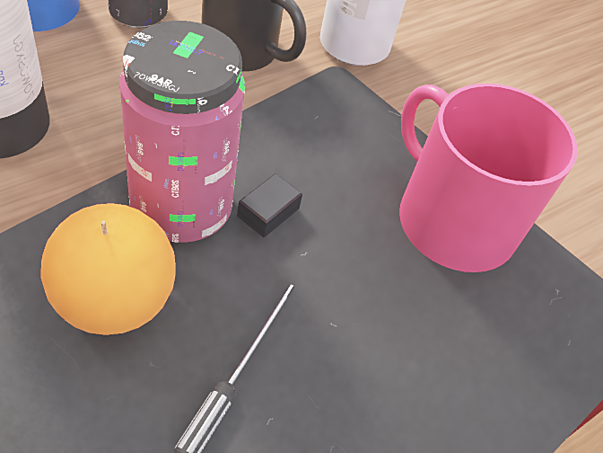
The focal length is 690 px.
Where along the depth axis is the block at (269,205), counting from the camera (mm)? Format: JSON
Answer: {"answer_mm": 491}
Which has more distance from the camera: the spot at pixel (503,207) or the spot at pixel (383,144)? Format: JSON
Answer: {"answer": "spot at pixel (383,144)"}
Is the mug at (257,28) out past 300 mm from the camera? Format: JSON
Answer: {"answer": true}
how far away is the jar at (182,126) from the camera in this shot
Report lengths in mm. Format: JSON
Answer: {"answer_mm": 389}
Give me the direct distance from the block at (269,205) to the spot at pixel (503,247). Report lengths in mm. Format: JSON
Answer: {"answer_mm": 166}
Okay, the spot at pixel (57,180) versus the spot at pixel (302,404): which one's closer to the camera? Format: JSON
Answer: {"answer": "spot at pixel (302,404)"}
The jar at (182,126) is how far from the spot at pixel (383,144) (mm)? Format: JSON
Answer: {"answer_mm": 228}
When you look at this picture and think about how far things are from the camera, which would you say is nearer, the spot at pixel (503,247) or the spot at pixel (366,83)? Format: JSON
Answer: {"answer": "spot at pixel (503,247)"}
